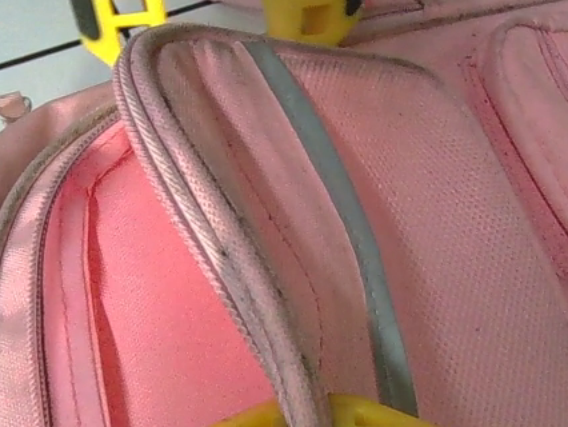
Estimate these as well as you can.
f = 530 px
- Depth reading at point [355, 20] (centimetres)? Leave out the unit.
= 17.9
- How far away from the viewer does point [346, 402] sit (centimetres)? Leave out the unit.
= 8.4
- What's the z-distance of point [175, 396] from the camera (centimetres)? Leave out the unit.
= 14.5
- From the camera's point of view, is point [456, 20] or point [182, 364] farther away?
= point [456, 20]
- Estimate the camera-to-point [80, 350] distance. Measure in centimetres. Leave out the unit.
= 14.8
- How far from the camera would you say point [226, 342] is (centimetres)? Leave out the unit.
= 15.2
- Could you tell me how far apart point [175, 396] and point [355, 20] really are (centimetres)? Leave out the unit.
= 13.3
